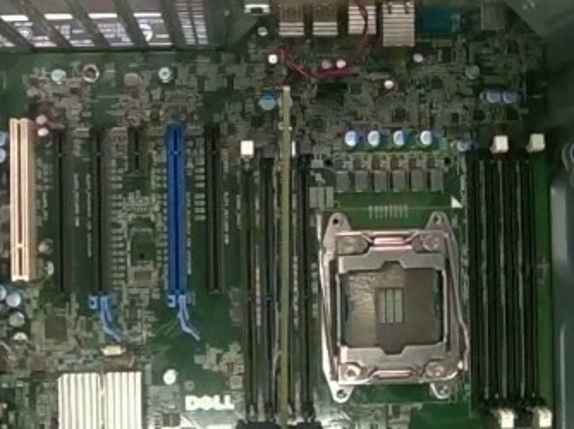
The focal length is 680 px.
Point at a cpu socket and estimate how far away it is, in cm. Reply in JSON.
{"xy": [390, 283], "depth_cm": 36.9}
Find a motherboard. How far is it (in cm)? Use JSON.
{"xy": [169, 275], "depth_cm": 36.3}
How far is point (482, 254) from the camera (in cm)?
37.2
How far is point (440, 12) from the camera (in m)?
0.364
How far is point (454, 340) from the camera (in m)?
0.370
